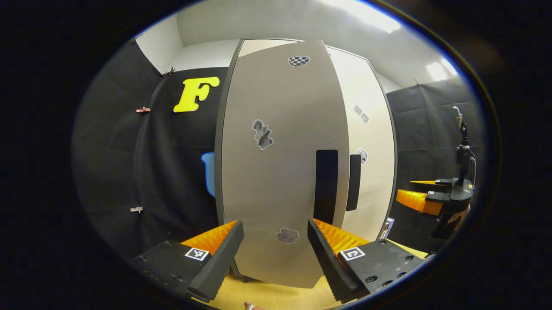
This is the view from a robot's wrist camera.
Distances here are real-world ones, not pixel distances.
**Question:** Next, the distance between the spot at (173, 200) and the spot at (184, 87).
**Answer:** approximately 870 millimetres

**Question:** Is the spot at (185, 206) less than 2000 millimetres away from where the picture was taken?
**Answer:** yes

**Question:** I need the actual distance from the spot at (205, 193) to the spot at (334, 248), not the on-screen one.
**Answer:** approximately 838 millimetres

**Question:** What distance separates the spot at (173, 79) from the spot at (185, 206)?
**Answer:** approximately 1044 millimetres

